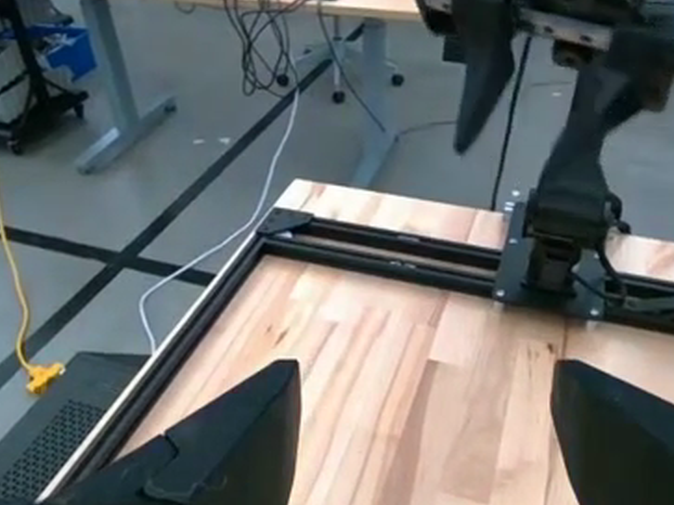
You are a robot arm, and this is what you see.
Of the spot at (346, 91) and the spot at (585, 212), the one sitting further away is the spot at (346, 91).
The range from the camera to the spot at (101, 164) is 2.76 metres.
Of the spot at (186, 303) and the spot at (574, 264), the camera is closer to the spot at (574, 264).
